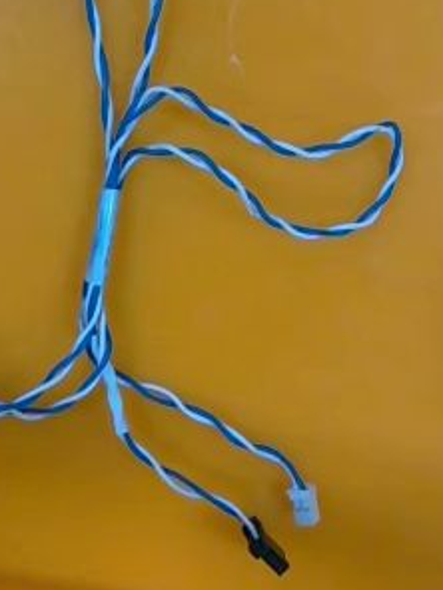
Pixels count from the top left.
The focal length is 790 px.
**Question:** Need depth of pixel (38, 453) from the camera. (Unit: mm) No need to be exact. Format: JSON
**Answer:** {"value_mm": 178}

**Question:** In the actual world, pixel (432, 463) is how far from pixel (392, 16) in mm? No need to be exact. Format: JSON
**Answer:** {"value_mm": 99}

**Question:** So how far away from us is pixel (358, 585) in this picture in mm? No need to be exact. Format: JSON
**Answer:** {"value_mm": 189}

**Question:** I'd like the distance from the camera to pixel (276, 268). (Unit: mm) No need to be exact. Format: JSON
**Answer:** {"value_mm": 168}

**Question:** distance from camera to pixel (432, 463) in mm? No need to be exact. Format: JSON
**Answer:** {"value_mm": 181}

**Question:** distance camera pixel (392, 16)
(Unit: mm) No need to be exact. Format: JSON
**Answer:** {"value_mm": 154}

